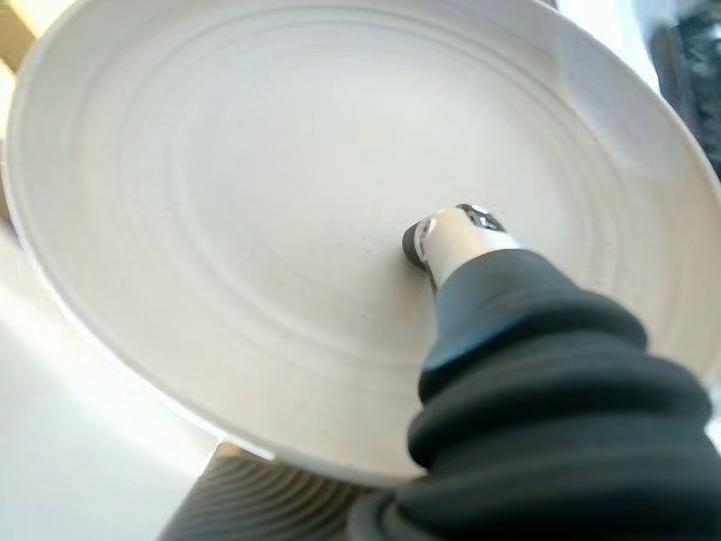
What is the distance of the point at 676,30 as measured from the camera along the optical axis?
0.33m

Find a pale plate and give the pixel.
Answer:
(281,202)
